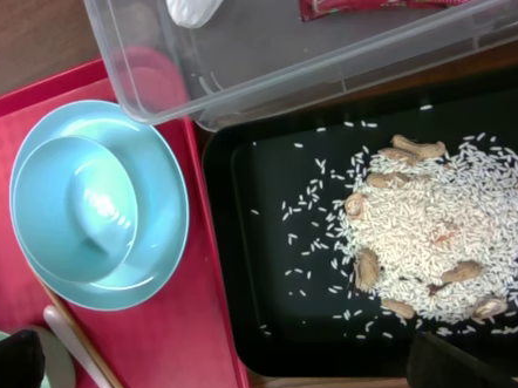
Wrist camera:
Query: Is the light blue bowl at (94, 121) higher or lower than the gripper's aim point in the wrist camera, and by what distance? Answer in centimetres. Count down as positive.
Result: -0.4
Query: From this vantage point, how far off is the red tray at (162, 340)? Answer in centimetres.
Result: 35.0
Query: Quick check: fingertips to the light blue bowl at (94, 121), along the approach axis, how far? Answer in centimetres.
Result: 26.1
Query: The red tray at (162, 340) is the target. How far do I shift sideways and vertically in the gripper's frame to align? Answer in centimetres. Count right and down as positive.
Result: (-5.9, 18.4)
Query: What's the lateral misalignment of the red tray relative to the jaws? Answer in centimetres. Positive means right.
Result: -5.9
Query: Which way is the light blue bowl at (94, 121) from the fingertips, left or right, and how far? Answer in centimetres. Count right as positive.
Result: -11.6
